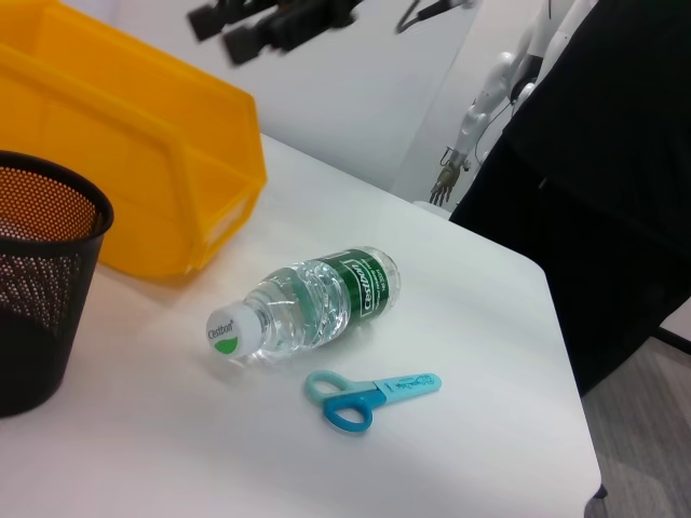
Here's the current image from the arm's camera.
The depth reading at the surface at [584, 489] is 47 cm.
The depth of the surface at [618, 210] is 93 cm.
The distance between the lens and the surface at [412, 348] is 54 cm.
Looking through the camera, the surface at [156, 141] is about 40 cm away.
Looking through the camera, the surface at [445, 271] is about 70 cm away.
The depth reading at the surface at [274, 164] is 76 cm.
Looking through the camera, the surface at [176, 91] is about 52 cm away.
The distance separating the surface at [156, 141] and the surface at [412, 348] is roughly 26 cm.
